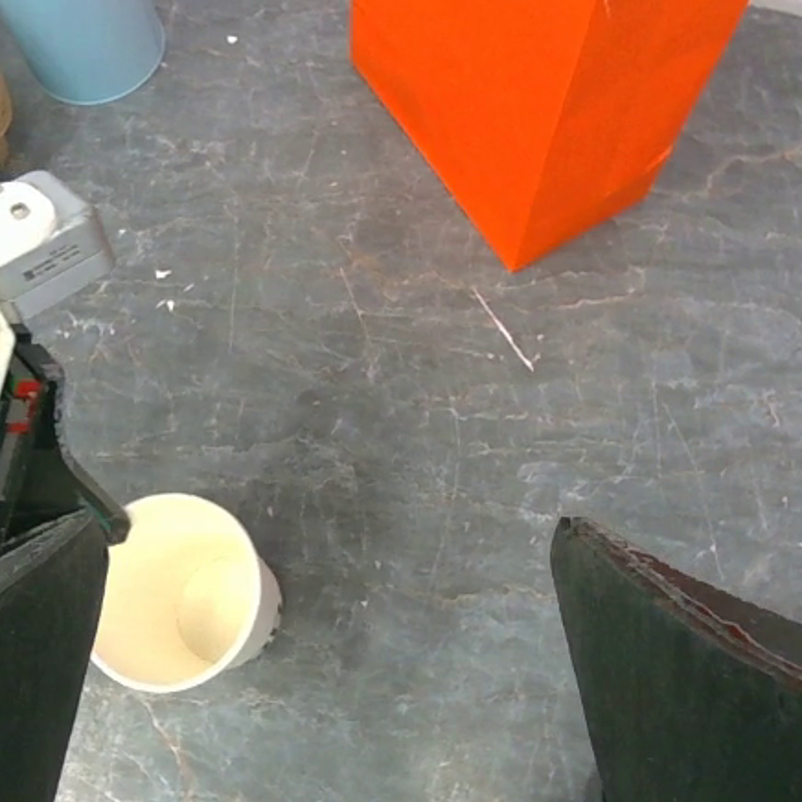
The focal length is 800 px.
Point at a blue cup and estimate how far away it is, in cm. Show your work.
Pixel: (92, 41)
Edge pixels: (22, 52), (162, 52)
Size in pixels = 162 - 22 = 140 px
Physical size: about 9.7 cm
Depth = focal length * physical size / size in pixels = 800 * 9.7 / 140 = 55.4 cm
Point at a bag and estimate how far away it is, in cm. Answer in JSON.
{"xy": [541, 91], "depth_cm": 38.2}
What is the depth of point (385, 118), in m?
0.567
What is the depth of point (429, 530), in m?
0.476
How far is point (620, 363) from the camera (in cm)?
50.0
